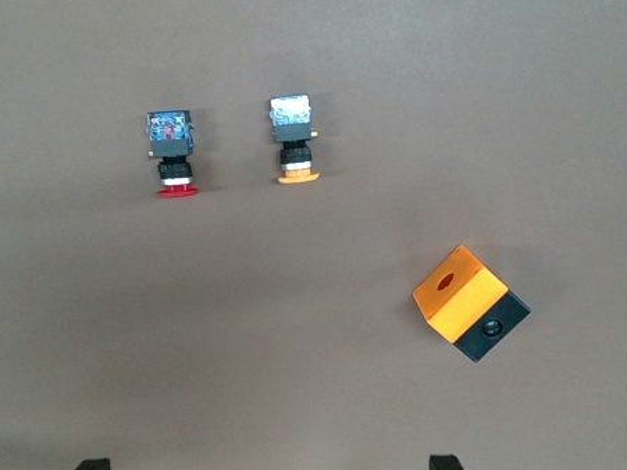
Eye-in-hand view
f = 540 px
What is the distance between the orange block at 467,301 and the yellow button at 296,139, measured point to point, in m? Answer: 0.211 m
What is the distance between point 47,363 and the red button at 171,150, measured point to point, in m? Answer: 0.281 m
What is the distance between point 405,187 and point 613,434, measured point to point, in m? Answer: 0.387 m
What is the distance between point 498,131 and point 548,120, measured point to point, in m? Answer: 0.047 m
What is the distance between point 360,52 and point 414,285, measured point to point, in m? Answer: 0.233 m
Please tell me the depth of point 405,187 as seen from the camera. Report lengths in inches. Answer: 20.8 in, roughly.
